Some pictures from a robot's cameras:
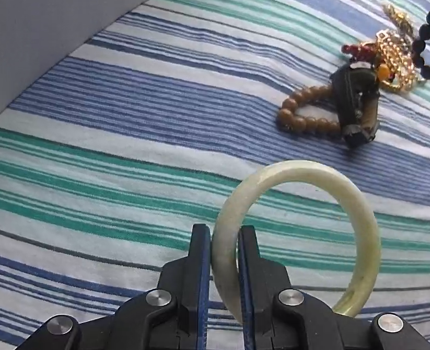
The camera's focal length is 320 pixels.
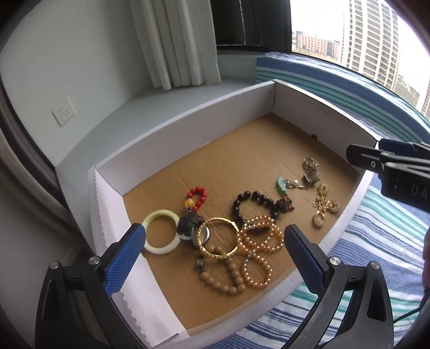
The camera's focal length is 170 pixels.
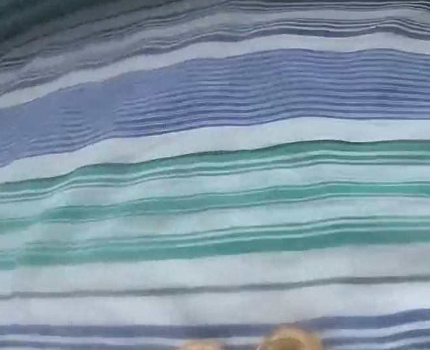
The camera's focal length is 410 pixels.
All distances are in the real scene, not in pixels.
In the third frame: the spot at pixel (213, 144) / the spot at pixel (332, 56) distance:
8 cm
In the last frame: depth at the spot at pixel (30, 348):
14 cm
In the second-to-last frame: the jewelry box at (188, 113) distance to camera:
30 cm
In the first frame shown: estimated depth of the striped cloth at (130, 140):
19 cm
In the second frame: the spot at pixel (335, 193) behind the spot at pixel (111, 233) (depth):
8 cm
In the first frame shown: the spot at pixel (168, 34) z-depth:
23 cm
